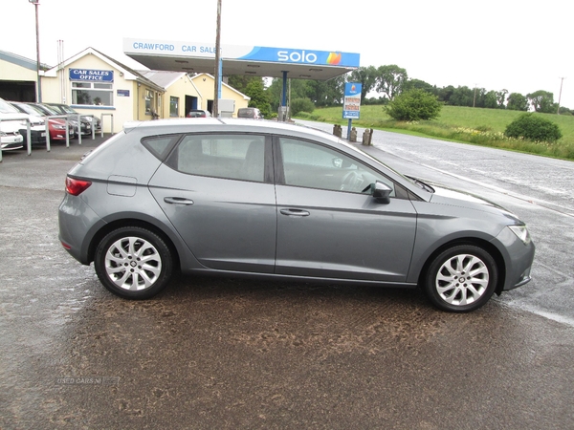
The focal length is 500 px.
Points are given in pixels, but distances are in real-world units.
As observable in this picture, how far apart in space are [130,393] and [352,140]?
92.4ft

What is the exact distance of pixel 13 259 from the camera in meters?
5.45

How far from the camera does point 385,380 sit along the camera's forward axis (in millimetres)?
3367

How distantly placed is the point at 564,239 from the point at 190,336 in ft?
21.5

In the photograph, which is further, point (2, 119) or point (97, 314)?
point (2, 119)

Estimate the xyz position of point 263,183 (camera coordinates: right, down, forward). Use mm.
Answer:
(-208, -277, 4422)

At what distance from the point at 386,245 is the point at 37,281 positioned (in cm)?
337

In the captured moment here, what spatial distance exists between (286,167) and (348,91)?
25265mm

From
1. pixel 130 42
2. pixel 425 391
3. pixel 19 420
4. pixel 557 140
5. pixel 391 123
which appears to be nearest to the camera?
pixel 19 420

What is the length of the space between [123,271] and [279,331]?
1530 mm

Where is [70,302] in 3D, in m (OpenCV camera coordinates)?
(-1.93, 0.78, 4.42)

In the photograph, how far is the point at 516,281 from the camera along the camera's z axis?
4578 mm

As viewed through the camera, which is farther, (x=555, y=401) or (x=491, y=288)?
(x=491, y=288)

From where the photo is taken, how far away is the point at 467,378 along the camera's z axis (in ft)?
11.3

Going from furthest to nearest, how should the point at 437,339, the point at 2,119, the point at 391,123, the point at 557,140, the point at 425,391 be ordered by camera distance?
the point at 391,123
the point at 557,140
the point at 2,119
the point at 437,339
the point at 425,391

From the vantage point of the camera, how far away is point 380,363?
11.8ft

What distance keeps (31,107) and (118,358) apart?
19.7 meters

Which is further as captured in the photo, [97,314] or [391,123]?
[391,123]

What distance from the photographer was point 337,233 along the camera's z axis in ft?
14.3

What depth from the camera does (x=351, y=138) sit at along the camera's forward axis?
30031mm

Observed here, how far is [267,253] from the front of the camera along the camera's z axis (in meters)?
4.42

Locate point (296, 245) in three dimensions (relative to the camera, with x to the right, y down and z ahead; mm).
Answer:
(80, 266, 4391)

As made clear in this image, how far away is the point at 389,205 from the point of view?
14.5 ft
